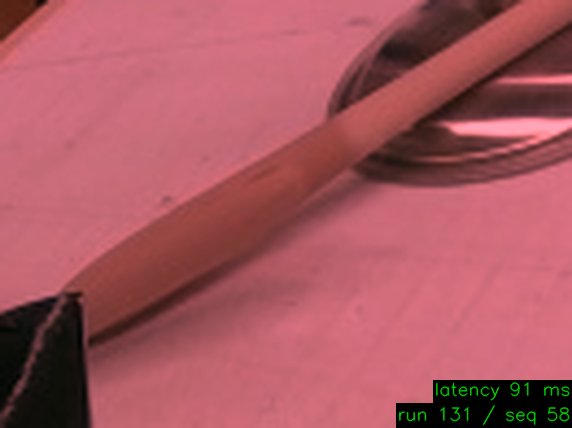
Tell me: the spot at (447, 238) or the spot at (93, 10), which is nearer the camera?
Of the spot at (447, 238) and the spot at (93, 10), the shallower in depth is the spot at (447, 238).
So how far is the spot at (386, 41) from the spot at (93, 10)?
The real-world distance between the spot at (386, 41) and the spot at (93, 10) is approximately 12in.
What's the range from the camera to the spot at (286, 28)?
The spot at (286, 28) is at a depth of 18in.
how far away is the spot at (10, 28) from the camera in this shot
From where the picture was taken, the spot at (10, 28) is about 85in away.
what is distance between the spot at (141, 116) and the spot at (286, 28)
The real-world distance between the spot at (141, 116) and the spot at (286, 28) is approximately 3in.
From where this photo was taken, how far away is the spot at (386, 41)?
Seen from the camera, the spot at (386, 41) lies at a depth of 15in.
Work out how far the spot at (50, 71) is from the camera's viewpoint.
The distance from the camera to the spot at (50, 71) comes out to 23in.
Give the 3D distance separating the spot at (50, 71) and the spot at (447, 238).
The straight-line distance between the spot at (50, 71) and the spot at (447, 238) is 14in.
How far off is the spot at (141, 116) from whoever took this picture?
The spot at (141, 116) has a depth from the camera of 18in.
